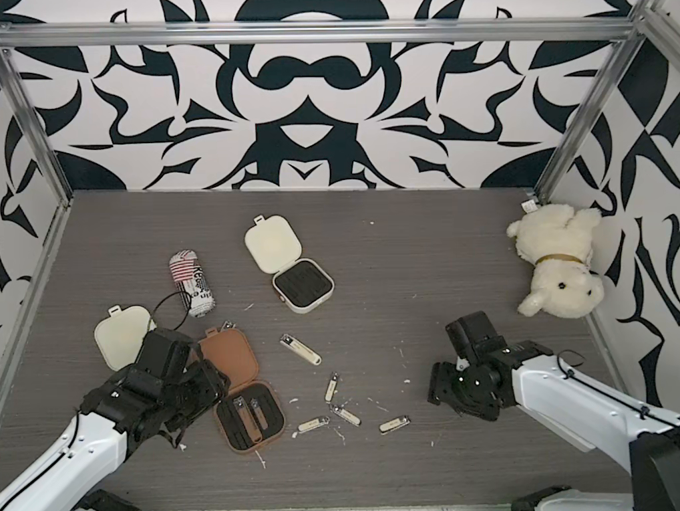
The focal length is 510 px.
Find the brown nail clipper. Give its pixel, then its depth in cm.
(239, 402), 88.2 cm
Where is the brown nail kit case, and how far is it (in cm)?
(250, 419), 86.7 cm
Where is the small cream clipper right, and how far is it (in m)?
(393, 424), 0.871 m
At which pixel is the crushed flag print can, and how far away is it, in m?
(184, 267), 1.050 m
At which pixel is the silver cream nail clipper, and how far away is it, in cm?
(300, 348), 96.4 cm
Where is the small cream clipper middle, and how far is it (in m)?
(349, 416), 0.880 m
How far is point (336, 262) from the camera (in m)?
1.088
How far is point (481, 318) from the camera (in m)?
0.739
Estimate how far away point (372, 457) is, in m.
0.857
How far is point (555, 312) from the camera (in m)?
0.995
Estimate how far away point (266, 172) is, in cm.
123.1
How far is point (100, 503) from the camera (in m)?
0.670
